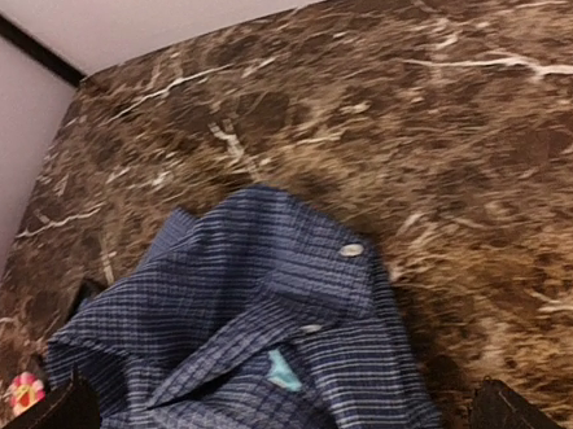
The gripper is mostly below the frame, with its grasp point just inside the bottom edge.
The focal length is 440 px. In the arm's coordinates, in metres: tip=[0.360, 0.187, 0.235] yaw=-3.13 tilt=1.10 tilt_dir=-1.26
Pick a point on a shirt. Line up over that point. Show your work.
Shirt: at (246, 362)
Where the gripper would land: (455, 416)
Offset right in the image ≈ -0.113 m
Offset up in the image ≈ 0.042 m
Image right, in the arm's axes = (cos(yaw), sin(yaw)) = (cos(-3.13), sin(-3.13)) = (-1.000, -0.012)
Image up, in the arm's axes = (-sin(yaw), cos(yaw)) = (0.012, -1.000)
Move = offset right × image right + offset up × image up = -0.113 × (-1.000, -0.012) + 0.042 × (0.012, -1.000) = (0.114, -0.041) m
New position = tip + move = (0.360, 0.187) + (0.114, -0.041) = (0.474, 0.146) m
Distance to move = √(0.114² + (-0.041)²) = 0.121 m
Already lined up (within 0.02 m)? 0.121 ≥ 0.02, so no
